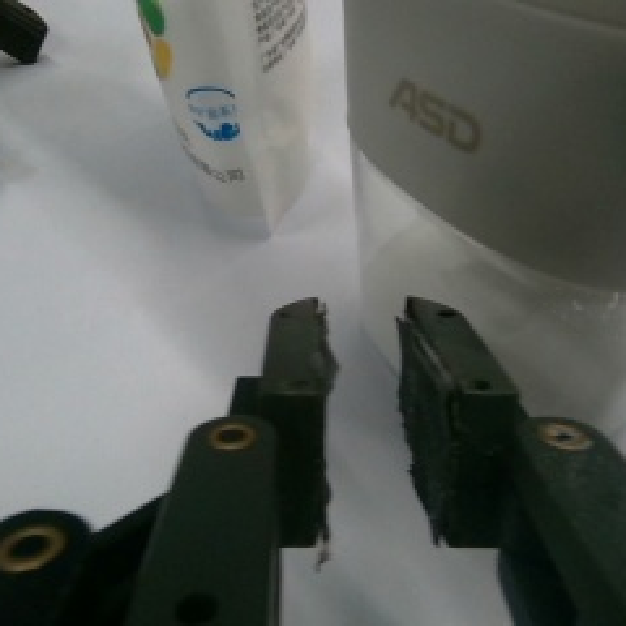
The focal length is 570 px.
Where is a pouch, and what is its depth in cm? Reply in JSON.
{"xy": [238, 105], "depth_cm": 15.6}
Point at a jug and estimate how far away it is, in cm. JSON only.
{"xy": [596, 144], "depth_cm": 7.9}
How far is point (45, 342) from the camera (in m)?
0.172
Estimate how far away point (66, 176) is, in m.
0.221
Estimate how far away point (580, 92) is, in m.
0.075
